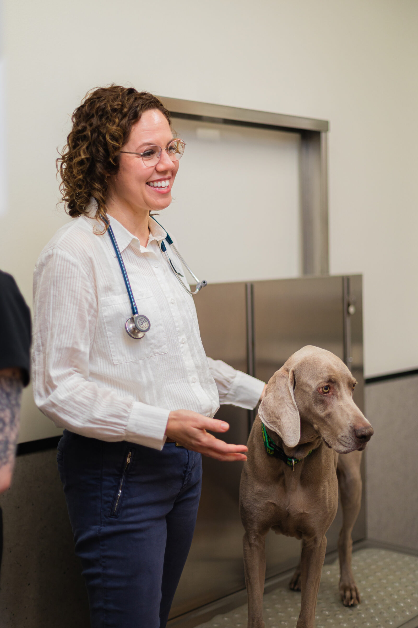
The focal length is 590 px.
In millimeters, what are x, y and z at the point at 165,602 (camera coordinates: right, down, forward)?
(-125, 818, 1677)

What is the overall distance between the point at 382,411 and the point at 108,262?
7.53 feet

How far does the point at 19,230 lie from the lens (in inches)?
75.7

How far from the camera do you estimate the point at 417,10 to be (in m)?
3.32

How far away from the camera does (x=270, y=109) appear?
268 cm

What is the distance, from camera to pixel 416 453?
3.50 meters

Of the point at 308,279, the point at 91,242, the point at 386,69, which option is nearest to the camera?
the point at 91,242

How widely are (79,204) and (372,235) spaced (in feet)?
6.83

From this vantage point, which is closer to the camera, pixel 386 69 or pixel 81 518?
pixel 81 518

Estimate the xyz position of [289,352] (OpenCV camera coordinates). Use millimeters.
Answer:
(349, 167, 2573)

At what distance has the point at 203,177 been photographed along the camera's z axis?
2503 mm

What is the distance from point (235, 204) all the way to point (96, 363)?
1.42 m

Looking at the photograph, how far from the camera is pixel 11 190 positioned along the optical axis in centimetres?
190

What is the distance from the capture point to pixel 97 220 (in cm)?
150

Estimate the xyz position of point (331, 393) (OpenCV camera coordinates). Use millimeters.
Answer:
(340, 219, 1632)

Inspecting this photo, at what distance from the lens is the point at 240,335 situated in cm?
238

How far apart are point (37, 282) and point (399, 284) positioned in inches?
97.3

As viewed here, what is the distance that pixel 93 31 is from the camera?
2060 mm

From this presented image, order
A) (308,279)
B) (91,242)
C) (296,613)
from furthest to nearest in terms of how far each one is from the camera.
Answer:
(308,279)
(296,613)
(91,242)

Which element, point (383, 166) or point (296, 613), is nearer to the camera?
point (296, 613)

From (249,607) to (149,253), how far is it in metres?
1.09

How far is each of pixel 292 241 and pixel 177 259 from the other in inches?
49.9

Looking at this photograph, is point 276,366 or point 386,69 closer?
point 276,366
